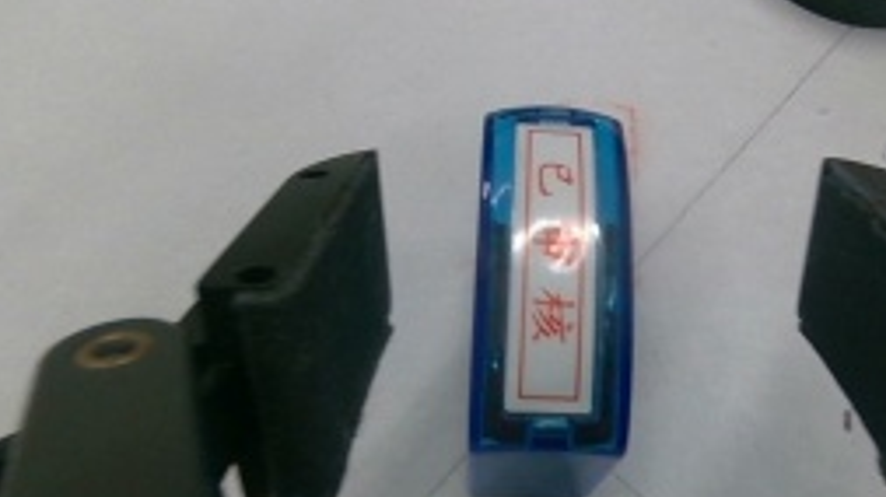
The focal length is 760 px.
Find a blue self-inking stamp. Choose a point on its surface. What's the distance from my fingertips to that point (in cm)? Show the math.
Where the fingertips would meet: pixel (579, 250), depth ≈ 10.8 cm
Blue self-inking stamp: pixel (555, 274), depth ≈ 9.4 cm
Forward = object depth − fingertip depth = 9.4 − 10.8 = -1.4 cm
Right of the fingertips ≈ -0.4 cm
Down from the fingertips ≈ 0.4 cm
Total distance = √(forward² + right² + down²) = √((-1.4)² + (-0.4)² + 0.4²) = 1.5 cm
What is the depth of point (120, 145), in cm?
15.7
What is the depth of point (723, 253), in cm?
15.7
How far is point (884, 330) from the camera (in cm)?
8.9
